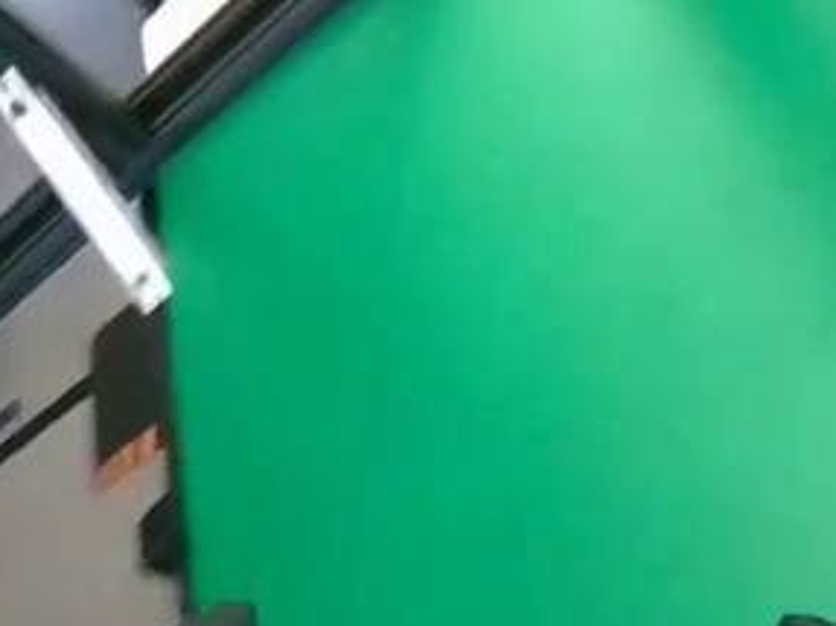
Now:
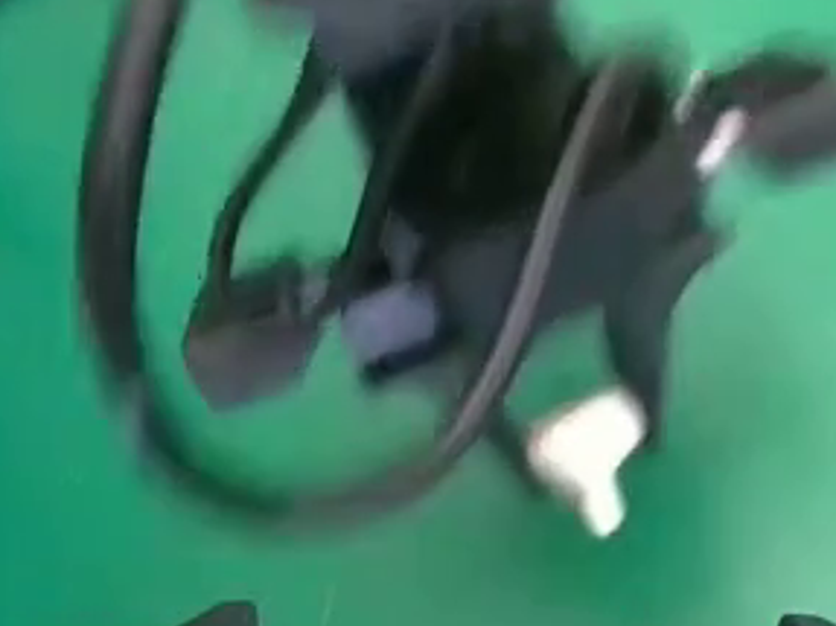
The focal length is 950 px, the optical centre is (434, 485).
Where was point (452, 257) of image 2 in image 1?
moved
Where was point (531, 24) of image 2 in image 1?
moved
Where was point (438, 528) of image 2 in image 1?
out of view
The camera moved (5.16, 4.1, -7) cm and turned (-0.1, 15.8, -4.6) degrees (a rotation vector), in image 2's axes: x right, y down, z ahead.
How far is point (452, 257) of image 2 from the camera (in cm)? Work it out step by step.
Match in image 1: it moved, so can't triangulate
Estimated depth ≈ 21.3 cm
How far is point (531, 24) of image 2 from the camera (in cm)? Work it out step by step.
Match in image 1: it moved, so can't triangulate
Estimated depth ≈ 20.9 cm
